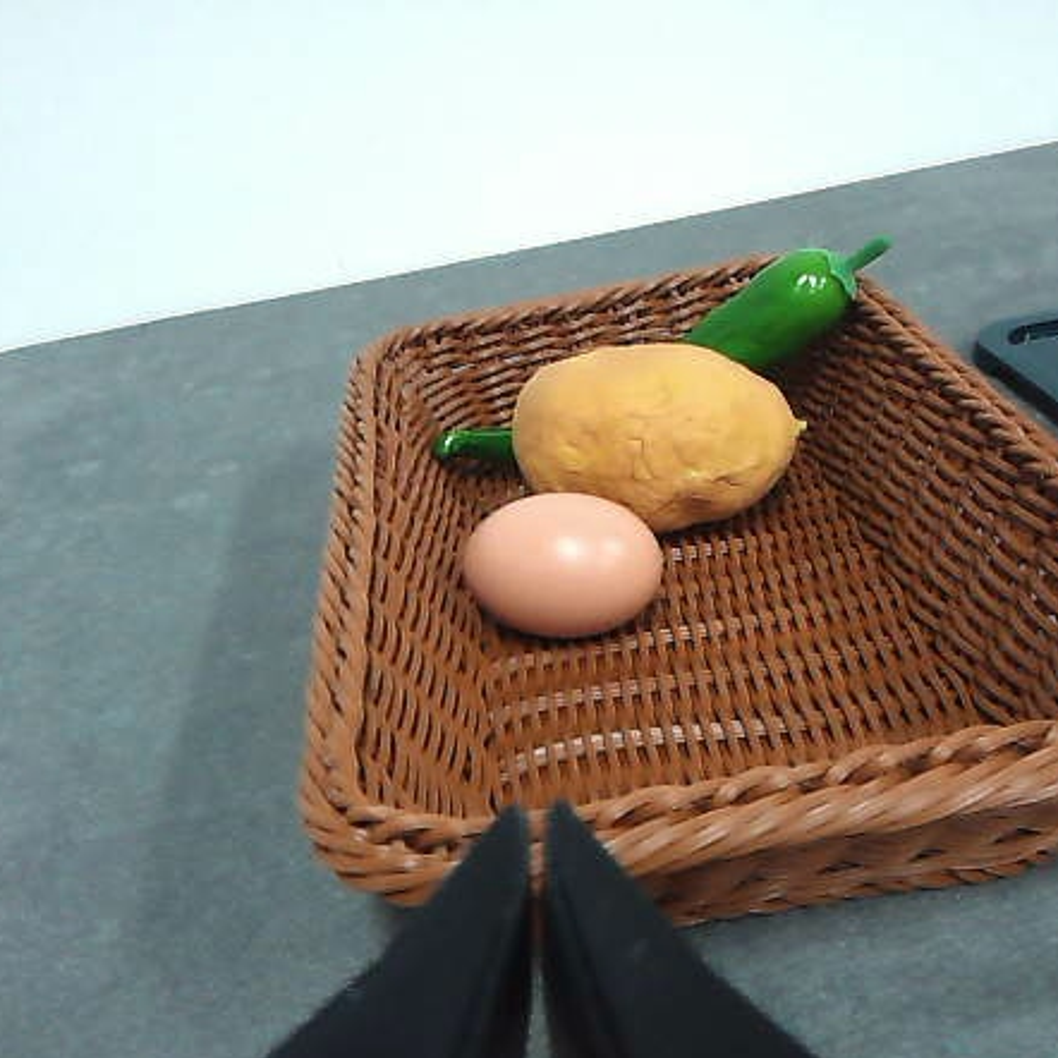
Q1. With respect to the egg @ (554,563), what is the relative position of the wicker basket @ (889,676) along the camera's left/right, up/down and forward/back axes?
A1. right: 9.2 centimetres; down: 3.1 centimetres; back: 1.1 centimetres

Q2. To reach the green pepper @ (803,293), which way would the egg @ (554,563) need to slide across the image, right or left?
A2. right

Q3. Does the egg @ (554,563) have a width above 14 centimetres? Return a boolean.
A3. false

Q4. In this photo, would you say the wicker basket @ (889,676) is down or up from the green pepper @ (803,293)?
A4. down

